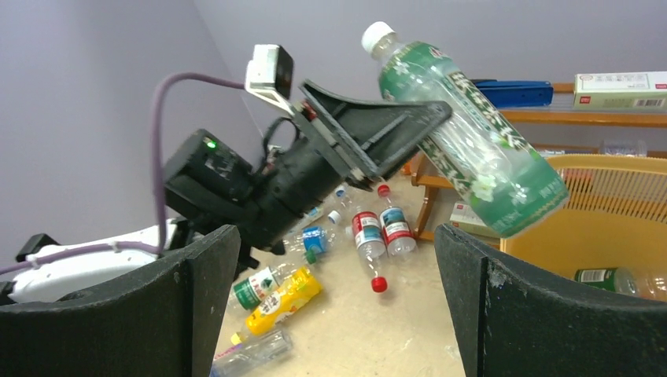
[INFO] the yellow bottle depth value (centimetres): 70.7
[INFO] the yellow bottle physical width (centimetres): 5.5
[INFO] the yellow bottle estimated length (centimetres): 21.6
